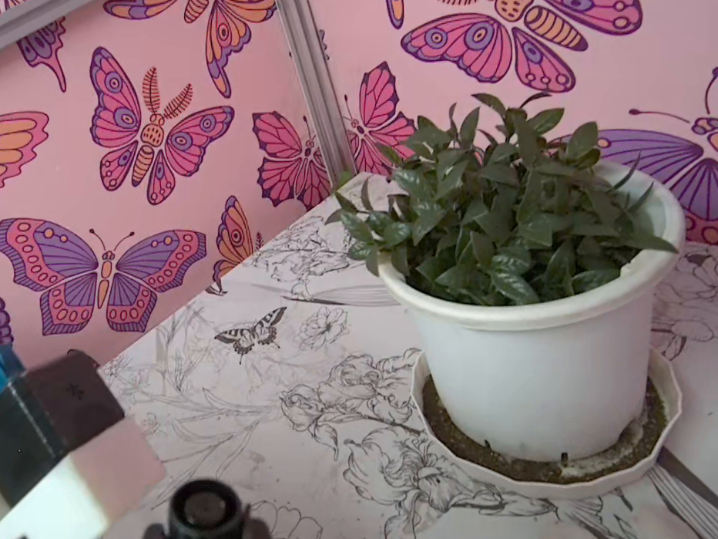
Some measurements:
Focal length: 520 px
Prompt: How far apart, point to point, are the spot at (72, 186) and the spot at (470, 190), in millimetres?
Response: 497 mm

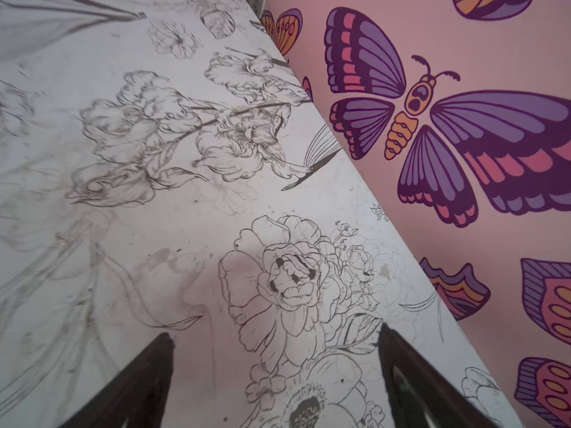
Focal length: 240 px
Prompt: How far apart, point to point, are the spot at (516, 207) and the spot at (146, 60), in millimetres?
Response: 365 mm

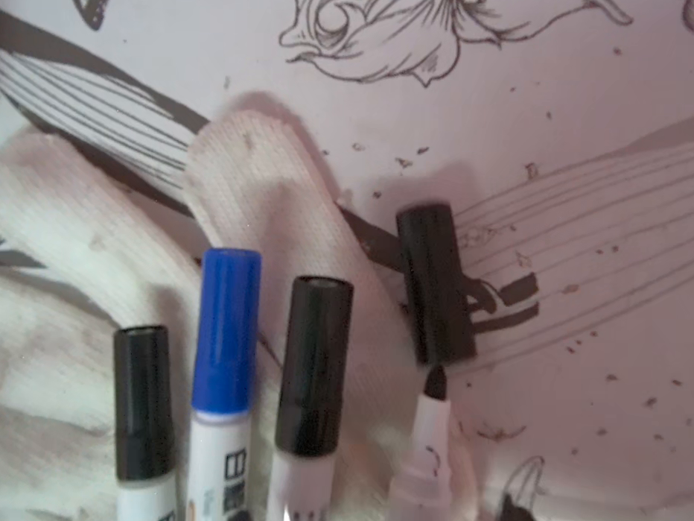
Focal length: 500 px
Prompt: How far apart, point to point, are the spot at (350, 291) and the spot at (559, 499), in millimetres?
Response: 67 mm

